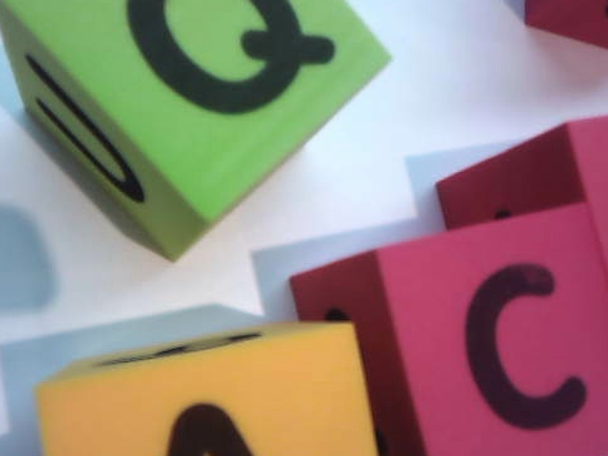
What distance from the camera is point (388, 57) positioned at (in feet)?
0.364

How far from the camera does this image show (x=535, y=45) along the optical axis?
192 millimetres

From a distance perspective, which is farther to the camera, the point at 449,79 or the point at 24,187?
the point at 449,79

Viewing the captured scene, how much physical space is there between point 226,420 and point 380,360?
0.118 feet

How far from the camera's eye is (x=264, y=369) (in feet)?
0.294

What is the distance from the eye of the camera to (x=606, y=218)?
12.3 cm

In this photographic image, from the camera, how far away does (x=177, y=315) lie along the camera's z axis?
13.7 centimetres

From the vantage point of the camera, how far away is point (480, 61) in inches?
7.19

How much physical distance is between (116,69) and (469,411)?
0.281 ft

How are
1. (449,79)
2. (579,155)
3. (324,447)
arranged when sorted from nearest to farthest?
(324,447)
(579,155)
(449,79)

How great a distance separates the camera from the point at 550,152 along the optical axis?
132 millimetres

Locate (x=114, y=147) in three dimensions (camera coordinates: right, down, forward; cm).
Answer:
(-3.4, -1.4, 10.1)

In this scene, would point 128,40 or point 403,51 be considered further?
point 403,51

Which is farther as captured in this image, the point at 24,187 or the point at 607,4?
the point at 607,4

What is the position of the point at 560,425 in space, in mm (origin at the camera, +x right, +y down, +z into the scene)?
(49, 38, 110)

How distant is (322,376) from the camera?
91 millimetres

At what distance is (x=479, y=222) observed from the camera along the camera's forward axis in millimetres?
158

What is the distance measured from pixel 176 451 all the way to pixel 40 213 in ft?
0.241

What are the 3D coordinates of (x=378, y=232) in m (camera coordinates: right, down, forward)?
(0.021, 0.001, 0.160)

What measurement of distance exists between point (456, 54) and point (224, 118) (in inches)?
4.26

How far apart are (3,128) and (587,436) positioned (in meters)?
0.142

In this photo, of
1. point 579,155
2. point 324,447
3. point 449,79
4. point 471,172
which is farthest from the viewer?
point 449,79
